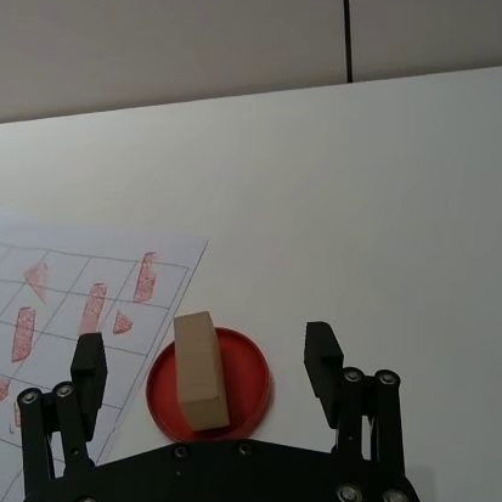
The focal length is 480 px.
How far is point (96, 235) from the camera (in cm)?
35.3
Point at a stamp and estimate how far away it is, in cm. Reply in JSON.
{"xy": [198, 370], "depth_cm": 21.2}
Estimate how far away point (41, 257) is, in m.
0.350
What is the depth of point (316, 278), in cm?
27.8
